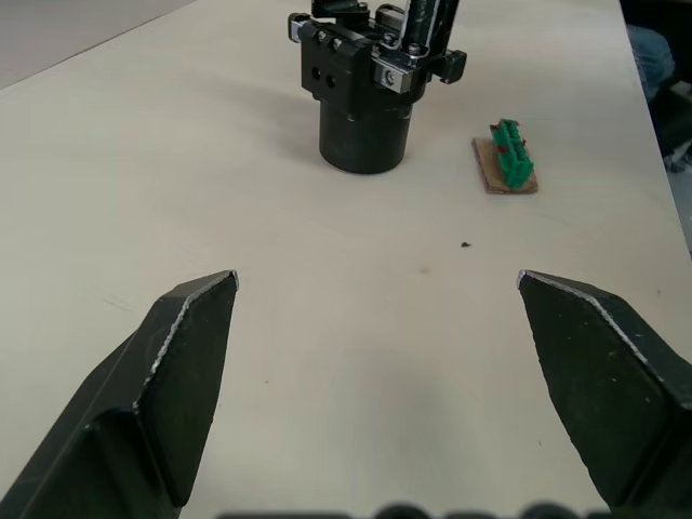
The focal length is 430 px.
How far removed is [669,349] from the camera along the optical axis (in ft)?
0.215

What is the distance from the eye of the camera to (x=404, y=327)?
16.1cm

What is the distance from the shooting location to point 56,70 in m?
0.281

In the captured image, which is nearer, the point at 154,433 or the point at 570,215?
the point at 154,433

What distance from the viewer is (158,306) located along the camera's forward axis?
0.075 meters

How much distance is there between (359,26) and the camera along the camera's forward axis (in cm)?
19.2

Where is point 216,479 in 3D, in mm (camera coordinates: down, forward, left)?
(62, 119, 37)

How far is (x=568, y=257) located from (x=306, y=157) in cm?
13.9

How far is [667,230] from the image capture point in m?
0.210

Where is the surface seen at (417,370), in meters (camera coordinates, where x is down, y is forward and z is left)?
(0.039, 0.149, -0.025)

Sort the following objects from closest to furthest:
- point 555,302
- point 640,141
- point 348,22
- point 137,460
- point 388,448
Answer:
point 137,460 → point 555,302 → point 388,448 → point 348,22 → point 640,141

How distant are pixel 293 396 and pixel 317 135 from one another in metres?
0.157

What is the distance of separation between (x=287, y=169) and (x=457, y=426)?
15.0cm

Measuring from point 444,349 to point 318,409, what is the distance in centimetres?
5.0

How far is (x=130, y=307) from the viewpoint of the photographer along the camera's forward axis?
159mm

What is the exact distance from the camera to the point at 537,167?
24.1 cm

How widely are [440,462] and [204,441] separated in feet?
0.255

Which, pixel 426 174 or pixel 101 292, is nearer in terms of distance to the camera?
pixel 101 292

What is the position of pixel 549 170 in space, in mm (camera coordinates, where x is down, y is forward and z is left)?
(-50, 238, -114)

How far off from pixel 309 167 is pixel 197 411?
6.66 inches

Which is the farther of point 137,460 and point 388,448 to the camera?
point 388,448

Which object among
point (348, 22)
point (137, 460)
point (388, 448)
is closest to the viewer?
point (137, 460)

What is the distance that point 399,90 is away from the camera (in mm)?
176
